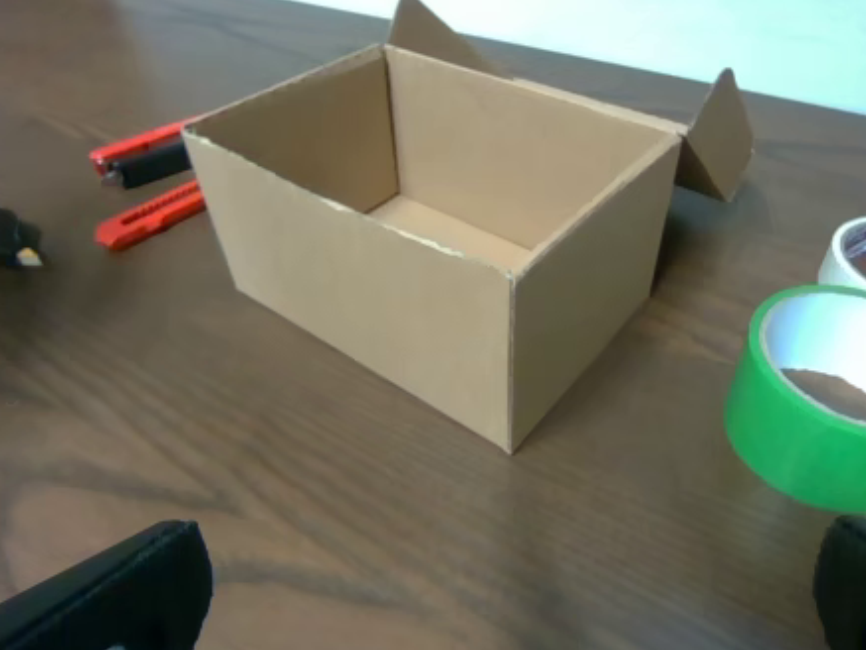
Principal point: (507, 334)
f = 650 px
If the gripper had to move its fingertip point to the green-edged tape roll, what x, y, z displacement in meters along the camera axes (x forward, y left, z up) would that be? (0.150, -0.132, -0.015)
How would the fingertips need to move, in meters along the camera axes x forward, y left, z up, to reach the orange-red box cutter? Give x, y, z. (0.295, 0.229, 0.100)
